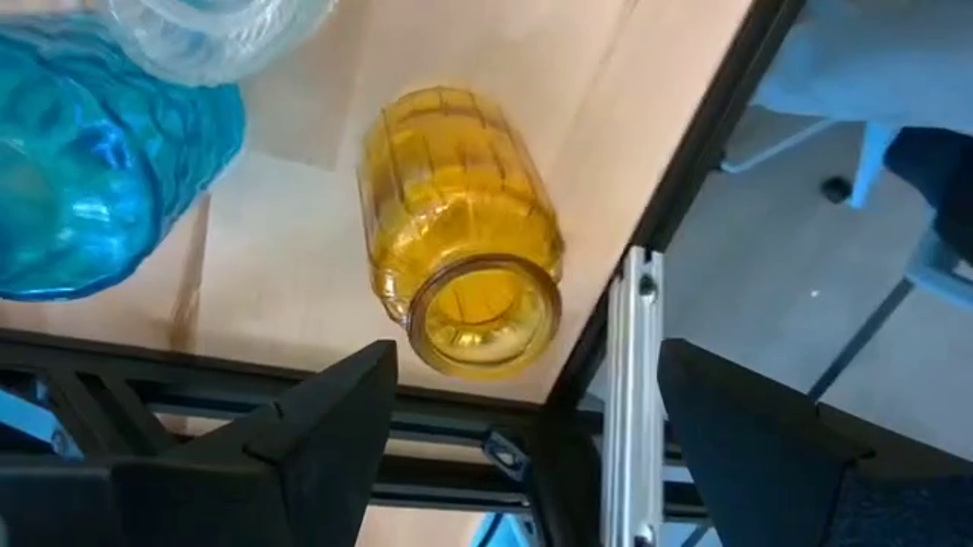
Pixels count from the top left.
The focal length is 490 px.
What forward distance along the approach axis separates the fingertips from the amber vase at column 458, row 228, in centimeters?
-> 1.7 centimeters.
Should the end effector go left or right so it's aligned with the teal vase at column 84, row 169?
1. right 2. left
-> 2
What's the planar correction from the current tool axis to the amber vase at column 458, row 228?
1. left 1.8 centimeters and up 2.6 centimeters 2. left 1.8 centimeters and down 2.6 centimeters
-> 1
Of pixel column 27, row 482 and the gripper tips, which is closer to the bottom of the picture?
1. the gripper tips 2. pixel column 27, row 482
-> 2
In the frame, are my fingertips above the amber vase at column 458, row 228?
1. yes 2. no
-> 2
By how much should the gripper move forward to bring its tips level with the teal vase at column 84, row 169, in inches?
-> 0.4 inches.
